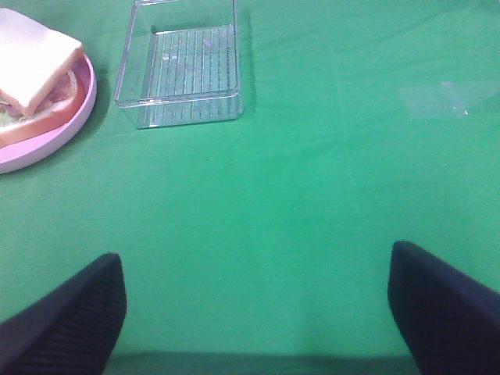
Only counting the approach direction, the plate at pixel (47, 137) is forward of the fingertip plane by 33.5 centimetres.
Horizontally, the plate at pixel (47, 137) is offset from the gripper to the left.
